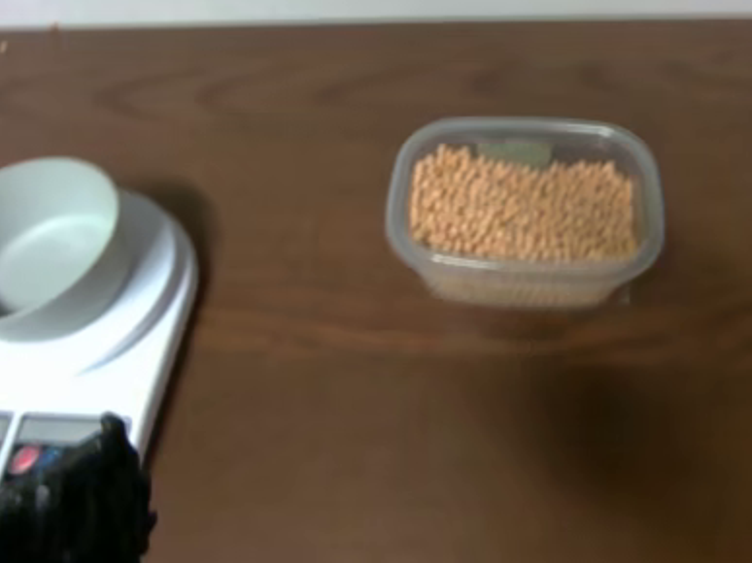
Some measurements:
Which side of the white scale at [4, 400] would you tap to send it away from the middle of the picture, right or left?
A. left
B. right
B. right

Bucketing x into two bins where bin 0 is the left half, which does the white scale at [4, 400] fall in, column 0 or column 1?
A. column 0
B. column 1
A. column 0

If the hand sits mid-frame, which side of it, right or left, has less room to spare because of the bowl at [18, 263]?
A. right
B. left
B. left

